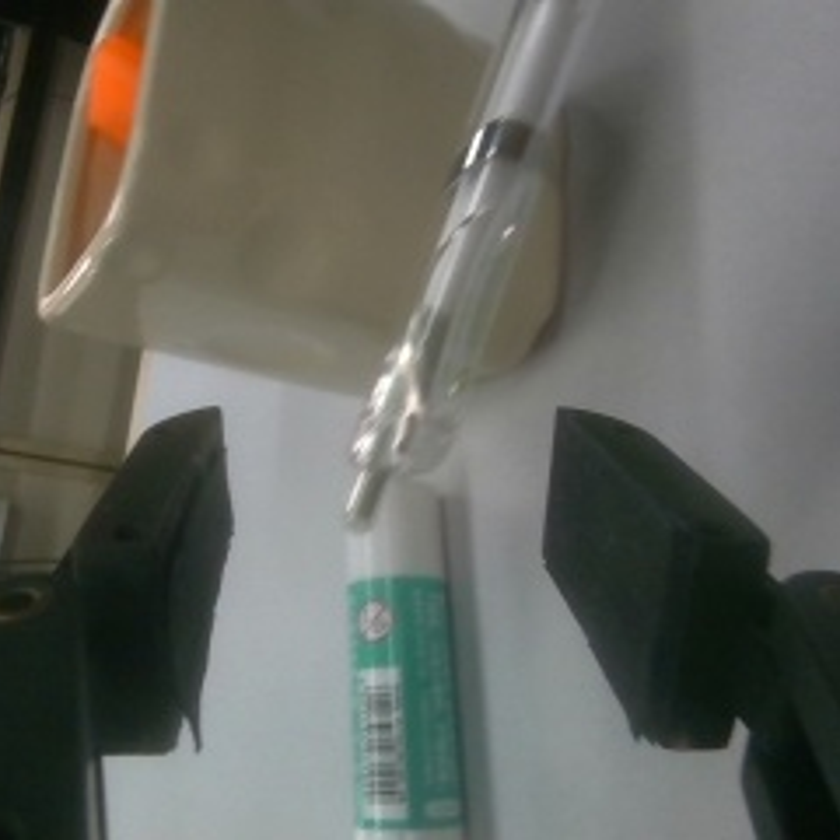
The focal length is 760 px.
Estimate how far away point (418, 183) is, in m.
0.155
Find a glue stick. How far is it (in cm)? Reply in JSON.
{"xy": [404, 698], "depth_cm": 17.7}
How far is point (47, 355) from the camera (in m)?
1.541
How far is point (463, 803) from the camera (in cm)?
17.5
